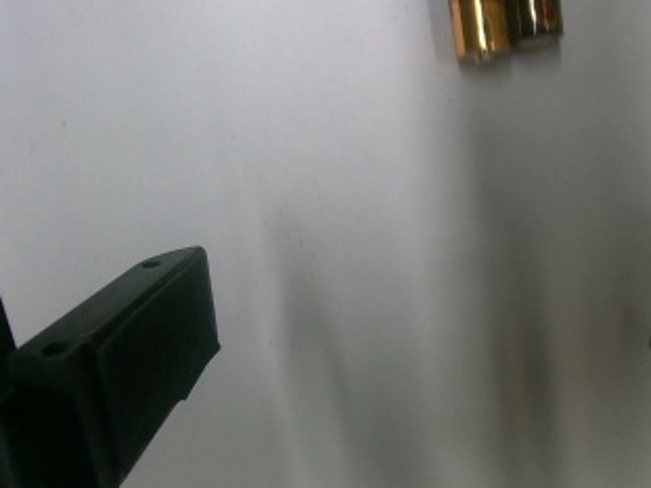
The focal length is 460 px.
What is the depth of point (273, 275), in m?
0.129
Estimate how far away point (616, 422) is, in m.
0.144
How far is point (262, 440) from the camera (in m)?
0.136
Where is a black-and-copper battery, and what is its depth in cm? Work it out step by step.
Location: (482, 40)
Endpoints: (453, 31), (507, 31)
Size in the image = 507 − 453 = 54 px
Actual size ≈ 1.3 cm
Depth = focal length × actual size ÷ size in the image = 460 × 1.3 ÷ 54 = 11.1 cm
